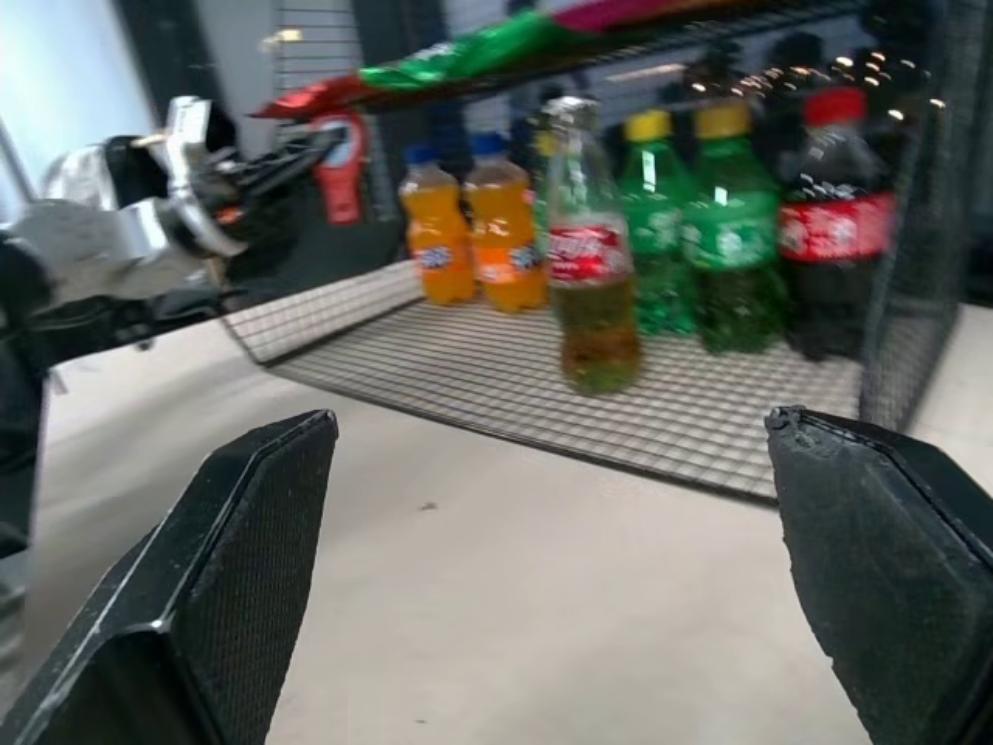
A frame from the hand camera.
Prompt: What's the end-to-end length of the bottle at column 591, row 270 in cm?
Response: Approx. 17.5 cm.

Prompt: would the bottle at column 591, row 270 be more than 8 cm across
Yes or no?
Response: No.

Prompt: What is the depth value of the bottle at column 591, row 270 in cm?
Response: Approx. 36.3 cm.

Prompt: Compute the depth of the small red cap in camera coordinates. Measure in cm.
Response: Approx. 33.3 cm.

